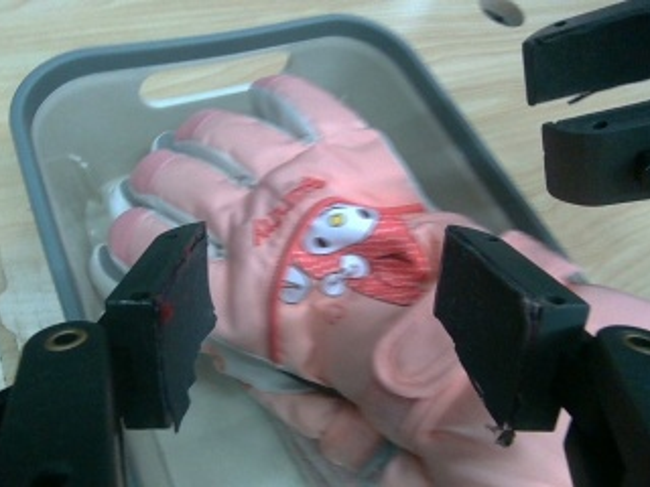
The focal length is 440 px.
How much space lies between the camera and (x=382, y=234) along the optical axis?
0.138 m

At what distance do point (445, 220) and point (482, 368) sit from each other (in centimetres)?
7.4

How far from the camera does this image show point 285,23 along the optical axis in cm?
22.3

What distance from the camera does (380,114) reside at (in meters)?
0.265

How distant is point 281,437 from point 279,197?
0.415 ft

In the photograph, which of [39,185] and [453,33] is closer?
[39,185]

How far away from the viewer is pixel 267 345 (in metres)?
0.141

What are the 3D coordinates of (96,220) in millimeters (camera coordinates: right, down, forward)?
(-126, -13, 232)

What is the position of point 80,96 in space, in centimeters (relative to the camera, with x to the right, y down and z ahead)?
(-11.0, -6.6, 18.8)

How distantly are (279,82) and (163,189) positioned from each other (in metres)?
0.068

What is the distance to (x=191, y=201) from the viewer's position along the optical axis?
0.516 ft

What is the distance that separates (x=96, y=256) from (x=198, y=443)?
3.86 inches

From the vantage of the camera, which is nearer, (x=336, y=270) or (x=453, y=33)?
(x=336, y=270)

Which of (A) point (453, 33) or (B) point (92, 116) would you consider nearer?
(B) point (92, 116)

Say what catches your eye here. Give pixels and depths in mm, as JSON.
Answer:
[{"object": "bin", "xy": [35, 92], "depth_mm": 166}, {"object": "glove", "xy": [301, 201], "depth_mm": 144}]

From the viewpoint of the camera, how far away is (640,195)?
0.114 m

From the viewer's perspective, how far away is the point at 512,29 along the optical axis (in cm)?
44.6

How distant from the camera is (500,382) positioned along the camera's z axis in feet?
0.264
